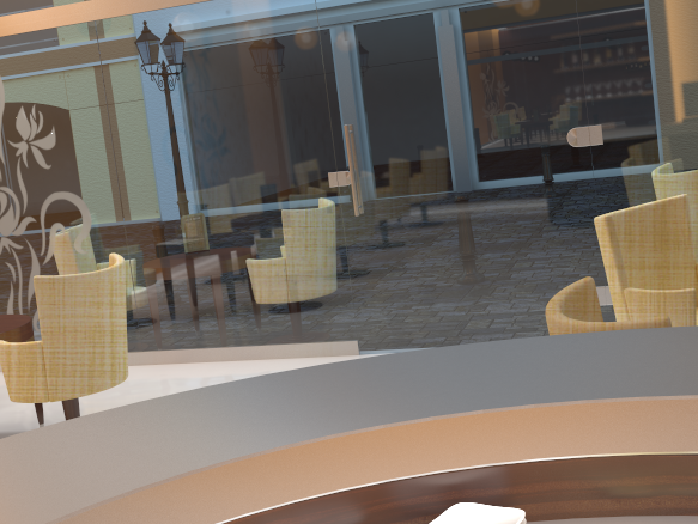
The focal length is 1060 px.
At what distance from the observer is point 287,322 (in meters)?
7.34

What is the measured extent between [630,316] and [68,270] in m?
4.39

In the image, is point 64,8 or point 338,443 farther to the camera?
point 64,8

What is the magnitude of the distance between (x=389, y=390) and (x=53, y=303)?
364 centimetres

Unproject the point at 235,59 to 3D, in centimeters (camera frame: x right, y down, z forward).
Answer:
(-77, -137, 712)

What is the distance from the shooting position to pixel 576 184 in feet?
21.8

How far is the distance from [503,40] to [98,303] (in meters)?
2.99

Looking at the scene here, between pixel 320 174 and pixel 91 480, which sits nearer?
pixel 91 480

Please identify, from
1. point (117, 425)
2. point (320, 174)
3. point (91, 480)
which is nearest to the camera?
point (91, 480)

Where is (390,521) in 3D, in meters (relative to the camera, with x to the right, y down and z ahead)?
(0.08, 0.49, 2.04)

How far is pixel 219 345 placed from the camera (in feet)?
24.7

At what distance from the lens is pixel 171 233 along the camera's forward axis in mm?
7474

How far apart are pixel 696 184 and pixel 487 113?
1.32m

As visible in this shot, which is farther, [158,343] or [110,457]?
[158,343]

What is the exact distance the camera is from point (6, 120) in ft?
25.3

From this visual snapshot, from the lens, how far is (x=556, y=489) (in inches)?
80.6

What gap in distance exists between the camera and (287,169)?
7.14 m

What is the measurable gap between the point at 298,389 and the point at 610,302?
488 cm

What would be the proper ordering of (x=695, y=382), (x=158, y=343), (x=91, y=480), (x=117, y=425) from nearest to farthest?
(x=91, y=480) → (x=695, y=382) → (x=117, y=425) → (x=158, y=343)

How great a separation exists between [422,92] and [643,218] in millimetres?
1963

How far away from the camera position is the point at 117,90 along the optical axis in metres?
7.40

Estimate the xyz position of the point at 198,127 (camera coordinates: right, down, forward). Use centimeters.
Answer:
(-104, -93, 728)

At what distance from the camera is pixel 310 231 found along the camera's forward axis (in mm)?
7176
